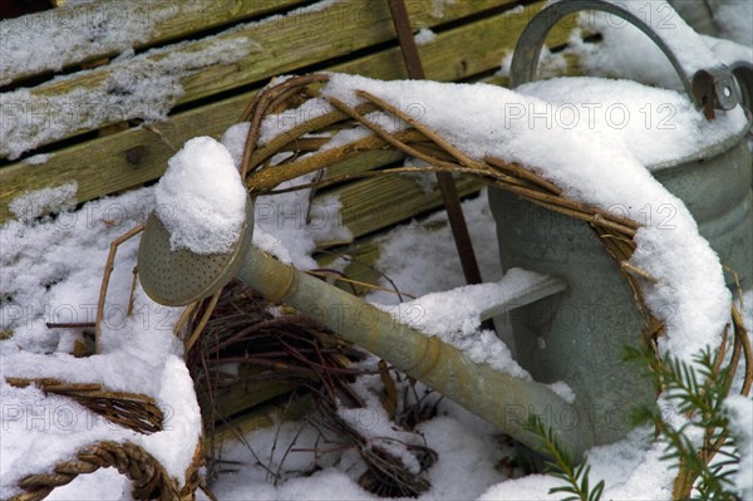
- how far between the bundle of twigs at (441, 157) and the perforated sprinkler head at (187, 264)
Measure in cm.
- 23.4 cm
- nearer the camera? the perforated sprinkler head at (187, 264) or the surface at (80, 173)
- the perforated sprinkler head at (187, 264)
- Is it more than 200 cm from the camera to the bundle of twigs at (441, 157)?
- no
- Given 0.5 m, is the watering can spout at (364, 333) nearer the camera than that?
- no
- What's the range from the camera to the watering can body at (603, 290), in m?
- 1.124 m
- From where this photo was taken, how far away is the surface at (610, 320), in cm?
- 113.1 cm
